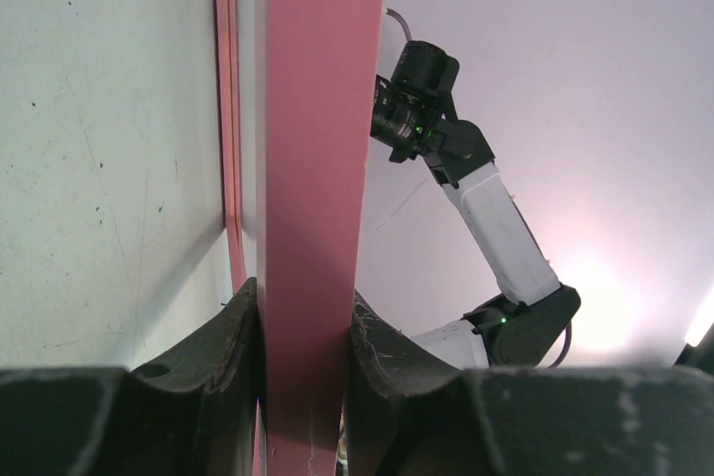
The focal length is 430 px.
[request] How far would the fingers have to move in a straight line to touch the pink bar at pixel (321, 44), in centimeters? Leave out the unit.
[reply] 9.2
